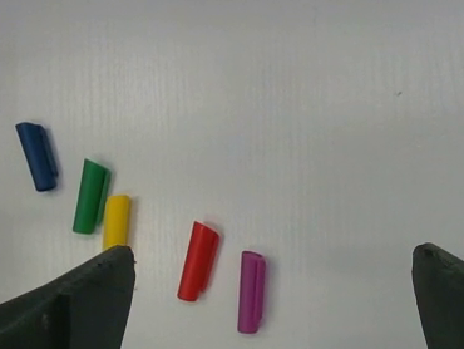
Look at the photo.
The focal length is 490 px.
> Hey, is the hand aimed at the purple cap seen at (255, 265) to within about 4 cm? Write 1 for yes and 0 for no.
0
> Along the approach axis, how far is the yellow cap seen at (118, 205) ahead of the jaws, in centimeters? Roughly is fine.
9 cm
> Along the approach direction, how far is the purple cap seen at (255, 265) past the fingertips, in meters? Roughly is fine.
0.05 m
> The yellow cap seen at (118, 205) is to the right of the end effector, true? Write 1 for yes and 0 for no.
0
